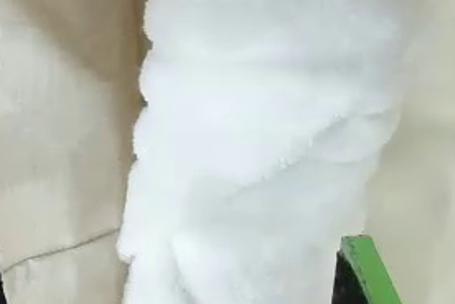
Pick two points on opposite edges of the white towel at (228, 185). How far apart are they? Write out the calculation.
Physical span ≈ 7.5 cm
Endpoints: (128, 174), (364, 201)
Span in the image = √((364 - 128)² + (201 - 174)²) = 238 px
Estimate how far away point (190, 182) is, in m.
0.17
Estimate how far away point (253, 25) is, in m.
0.15
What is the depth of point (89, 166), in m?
0.23
